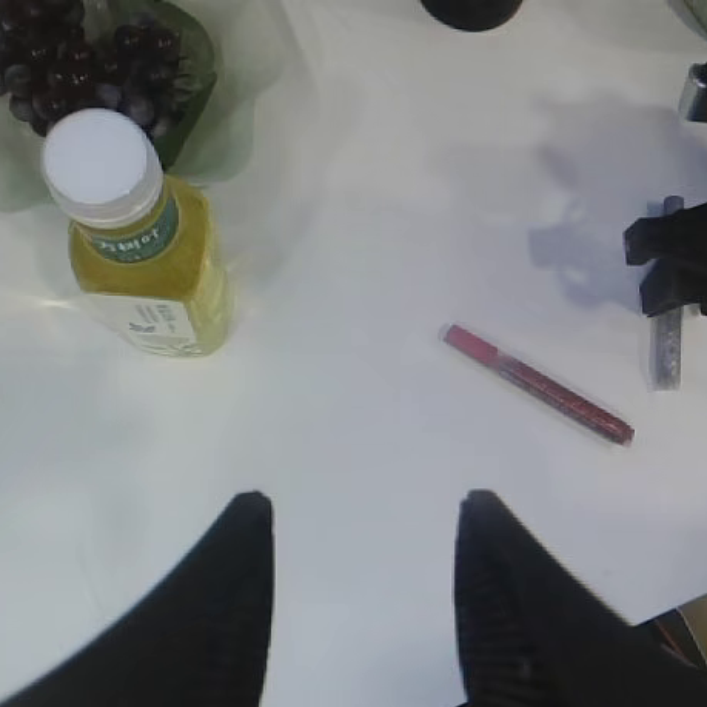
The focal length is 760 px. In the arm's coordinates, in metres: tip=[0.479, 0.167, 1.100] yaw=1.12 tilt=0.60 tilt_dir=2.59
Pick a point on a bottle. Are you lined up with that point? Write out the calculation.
Bottle: pixel (147, 265)
Where the gripper would land if lowered straight down: (318, 524)
Error right in the picture ≈ -0.080 m
Error up in the picture ≈ 0.111 m
Picture right, in the arm's axes = (cos(yaw), sin(yaw)) = (cos(1.12), sin(1.12)) = (0.436, 0.900)
Picture up, in the arm's axes = (-sin(yaw), cos(yaw)) = (-0.900, 0.436)
Move = error right · picture right + error up · picture up = -0.080 · (0.436, 0.900) + 0.111 · (-0.900, 0.436) = (-0.135, -0.024) m
New position = tip + move = (0.479, 0.167) + (-0.135, -0.024) = (0.344, 0.143) m
Length of the move = √((-0.135)² + (-0.024)²) = 0.137 m
Lined up (within 0.02 m)? 0.137 ≥ 0.02, so no
